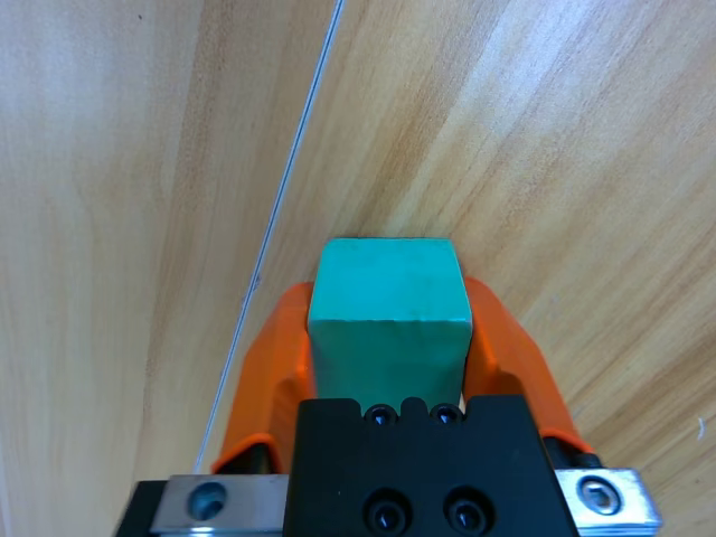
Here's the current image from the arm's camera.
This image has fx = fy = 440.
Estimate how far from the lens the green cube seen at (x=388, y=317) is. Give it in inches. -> about 4in
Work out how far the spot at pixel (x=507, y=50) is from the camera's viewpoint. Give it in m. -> about 0.11m
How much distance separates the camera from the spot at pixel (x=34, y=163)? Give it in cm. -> about 13cm
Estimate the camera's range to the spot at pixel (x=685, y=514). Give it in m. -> about 0.21m
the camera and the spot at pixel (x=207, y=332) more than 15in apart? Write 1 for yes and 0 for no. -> 0
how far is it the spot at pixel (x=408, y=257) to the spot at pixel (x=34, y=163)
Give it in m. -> about 0.12m
